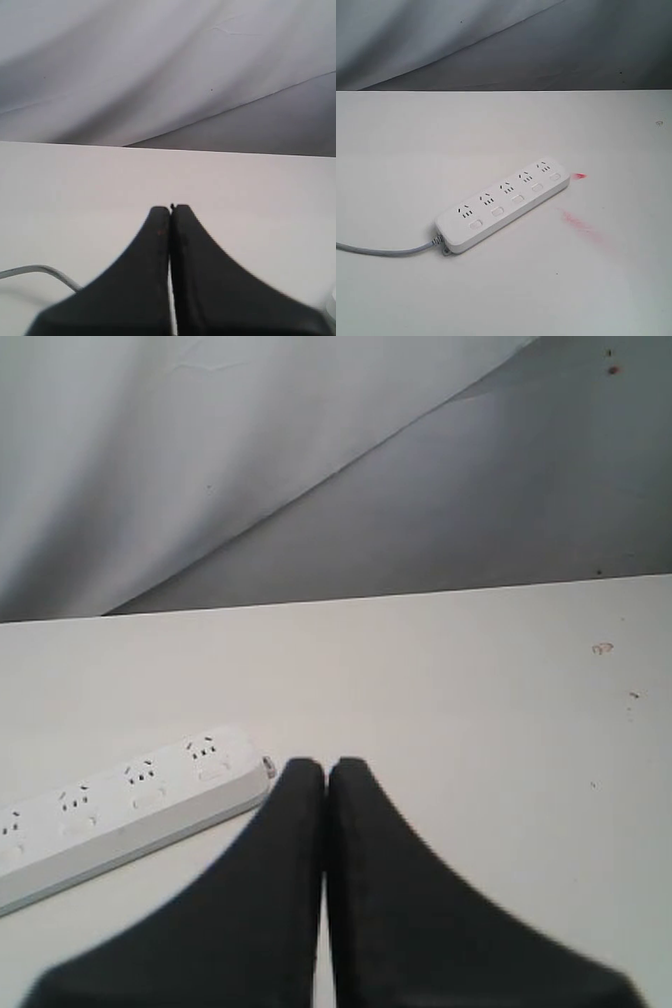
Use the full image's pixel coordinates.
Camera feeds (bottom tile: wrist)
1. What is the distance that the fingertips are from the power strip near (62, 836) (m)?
Estimated at 0.348 m.
